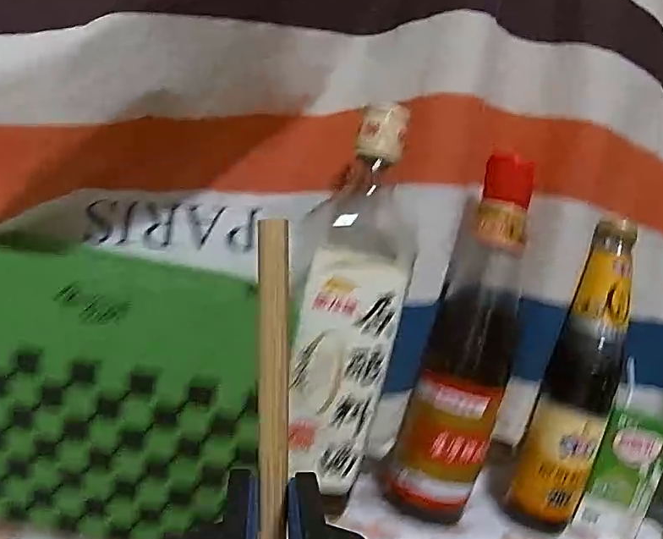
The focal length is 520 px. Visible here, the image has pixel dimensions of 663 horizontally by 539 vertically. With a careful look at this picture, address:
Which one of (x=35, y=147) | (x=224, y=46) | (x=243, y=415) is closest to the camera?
(x=243, y=415)

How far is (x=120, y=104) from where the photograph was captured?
0.862 ft

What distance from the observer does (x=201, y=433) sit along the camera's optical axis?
0.715 ft

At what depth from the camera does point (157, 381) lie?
0.210 meters

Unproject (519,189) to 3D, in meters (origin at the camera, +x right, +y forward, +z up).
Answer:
(0.128, 0.335, 0.057)

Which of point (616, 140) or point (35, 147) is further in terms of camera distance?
point (616, 140)

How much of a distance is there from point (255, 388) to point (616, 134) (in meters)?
0.338

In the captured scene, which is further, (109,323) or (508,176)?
(508,176)

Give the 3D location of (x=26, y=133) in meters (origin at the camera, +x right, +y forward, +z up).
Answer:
(-0.165, 0.248, 0.083)

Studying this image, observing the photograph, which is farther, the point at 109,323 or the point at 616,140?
the point at 616,140

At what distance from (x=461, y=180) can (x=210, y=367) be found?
8.37 inches

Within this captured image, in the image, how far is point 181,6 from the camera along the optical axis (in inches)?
10.02

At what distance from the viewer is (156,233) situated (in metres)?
0.346

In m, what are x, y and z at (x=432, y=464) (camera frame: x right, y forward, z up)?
(0.069, 0.321, -0.125)

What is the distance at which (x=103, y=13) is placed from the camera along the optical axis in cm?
24.1

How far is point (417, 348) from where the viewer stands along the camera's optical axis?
1.122ft

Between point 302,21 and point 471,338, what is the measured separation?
23.6 centimetres

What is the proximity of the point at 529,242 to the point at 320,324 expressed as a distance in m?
0.188

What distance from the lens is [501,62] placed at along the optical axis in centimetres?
36.5

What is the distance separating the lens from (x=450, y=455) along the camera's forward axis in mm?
319

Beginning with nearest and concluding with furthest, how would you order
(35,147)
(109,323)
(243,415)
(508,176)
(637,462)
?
(109,323)
(243,415)
(35,147)
(508,176)
(637,462)

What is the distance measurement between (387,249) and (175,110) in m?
0.149

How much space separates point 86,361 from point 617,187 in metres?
0.390
